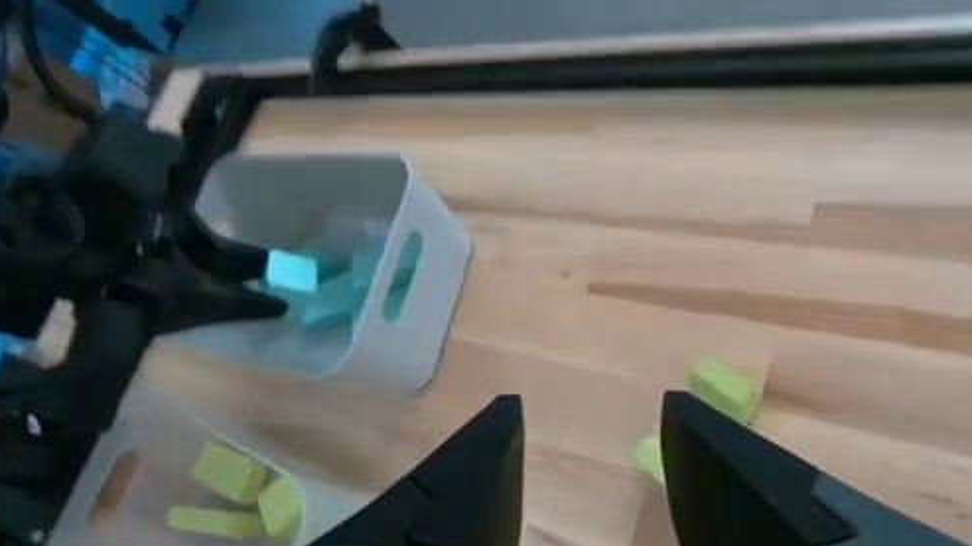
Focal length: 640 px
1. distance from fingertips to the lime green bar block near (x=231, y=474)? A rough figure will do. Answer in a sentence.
The gap between the jaw tips and the lime green bar block near (x=231, y=474) is about 40 cm.
